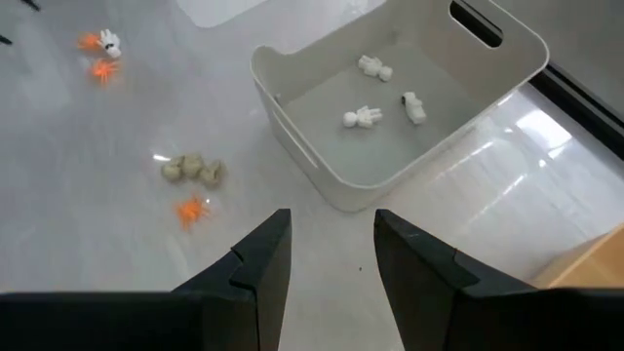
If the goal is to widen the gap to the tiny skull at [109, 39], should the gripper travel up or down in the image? down
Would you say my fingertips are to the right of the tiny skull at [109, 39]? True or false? true
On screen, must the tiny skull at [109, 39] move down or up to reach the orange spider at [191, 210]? down
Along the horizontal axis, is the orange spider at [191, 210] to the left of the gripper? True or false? true
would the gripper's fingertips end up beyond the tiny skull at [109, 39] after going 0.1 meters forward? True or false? false
